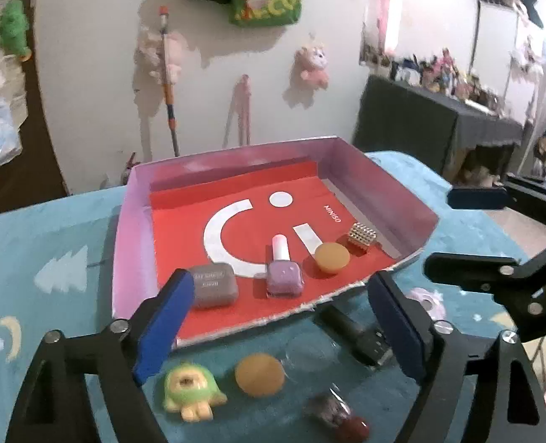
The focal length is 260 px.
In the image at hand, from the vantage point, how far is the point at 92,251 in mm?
272

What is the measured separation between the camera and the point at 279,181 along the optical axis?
389mm

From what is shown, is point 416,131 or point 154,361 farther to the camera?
point 416,131

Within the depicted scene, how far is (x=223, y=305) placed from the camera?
0.767ft

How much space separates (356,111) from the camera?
1.492 metres

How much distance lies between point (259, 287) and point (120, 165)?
4.197 feet

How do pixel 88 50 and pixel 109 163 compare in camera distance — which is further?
pixel 109 163

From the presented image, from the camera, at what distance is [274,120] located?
1352 millimetres

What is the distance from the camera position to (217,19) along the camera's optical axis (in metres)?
0.896

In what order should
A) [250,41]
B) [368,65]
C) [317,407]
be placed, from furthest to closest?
[368,65] → [250,41] → [317,407]

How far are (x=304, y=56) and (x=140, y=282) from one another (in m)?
1.282

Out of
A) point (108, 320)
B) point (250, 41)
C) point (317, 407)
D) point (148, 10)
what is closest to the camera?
point (317, 407)

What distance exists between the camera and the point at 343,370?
19.1cm

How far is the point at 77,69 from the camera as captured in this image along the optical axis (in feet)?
2.571

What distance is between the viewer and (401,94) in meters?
1.140

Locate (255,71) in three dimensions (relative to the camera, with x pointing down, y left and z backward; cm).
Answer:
(-74.5, 9.2, -113.3)

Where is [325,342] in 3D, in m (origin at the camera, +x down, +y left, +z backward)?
(0.110, -0.046, -0.212)

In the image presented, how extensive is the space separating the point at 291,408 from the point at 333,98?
5.032 feet

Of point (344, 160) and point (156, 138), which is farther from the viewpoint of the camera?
point (156, 138)

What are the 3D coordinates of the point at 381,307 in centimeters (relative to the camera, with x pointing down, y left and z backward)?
(3.6, -4.5, -9.8)

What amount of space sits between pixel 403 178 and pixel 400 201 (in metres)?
0.171

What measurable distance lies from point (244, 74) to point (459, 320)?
1.283m

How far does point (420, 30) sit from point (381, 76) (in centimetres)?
55.8
